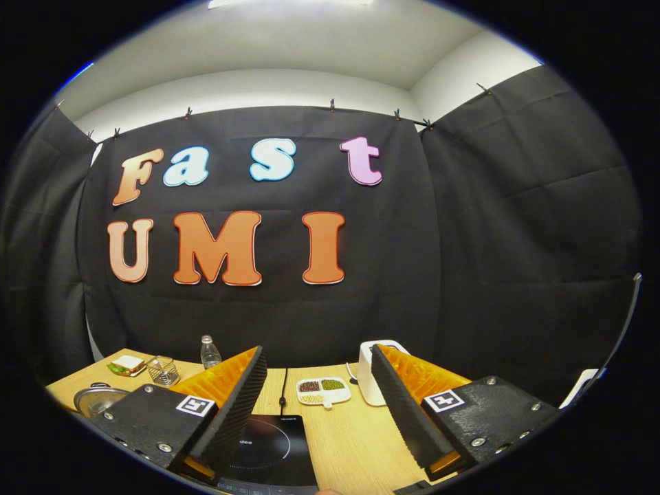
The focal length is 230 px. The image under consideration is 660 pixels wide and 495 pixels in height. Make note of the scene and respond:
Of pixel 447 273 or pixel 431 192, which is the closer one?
pixel 447 273

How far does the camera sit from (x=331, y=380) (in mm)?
608

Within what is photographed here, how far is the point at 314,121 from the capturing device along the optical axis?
3.036 feet

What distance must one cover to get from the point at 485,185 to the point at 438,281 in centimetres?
54.6

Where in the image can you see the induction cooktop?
(269,451)

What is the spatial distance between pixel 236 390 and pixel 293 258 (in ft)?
2.514

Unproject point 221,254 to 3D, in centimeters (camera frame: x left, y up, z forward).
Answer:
(41.4, -3.0, 77.2)

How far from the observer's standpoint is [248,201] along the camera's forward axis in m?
0.813

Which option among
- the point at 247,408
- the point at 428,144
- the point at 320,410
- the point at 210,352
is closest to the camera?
the point at 247,408

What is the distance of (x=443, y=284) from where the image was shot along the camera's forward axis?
91.8 centimetres

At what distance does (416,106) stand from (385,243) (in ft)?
4.282

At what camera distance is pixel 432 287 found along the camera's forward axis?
3.110 feet

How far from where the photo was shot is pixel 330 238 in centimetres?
87.4

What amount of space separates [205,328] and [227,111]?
118.8 cm

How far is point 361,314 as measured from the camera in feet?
2.887

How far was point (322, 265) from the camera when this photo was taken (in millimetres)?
859

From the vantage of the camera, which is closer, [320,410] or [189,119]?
[320,410]

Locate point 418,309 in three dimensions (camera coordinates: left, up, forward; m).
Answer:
(-0.414, -0.322, 0.928)
